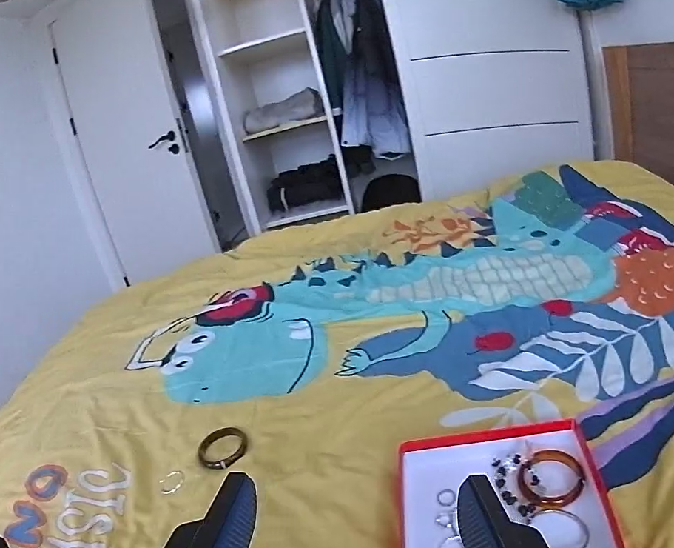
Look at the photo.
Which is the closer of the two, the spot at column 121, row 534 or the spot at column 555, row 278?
It's the spot at column 121, row 534.
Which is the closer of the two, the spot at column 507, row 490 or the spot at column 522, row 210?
It's the spot at column 507, row 490.
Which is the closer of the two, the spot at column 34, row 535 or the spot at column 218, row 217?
It's the spot at column 34, row 535.
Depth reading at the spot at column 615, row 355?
It's roughly 556 mm from the lens.
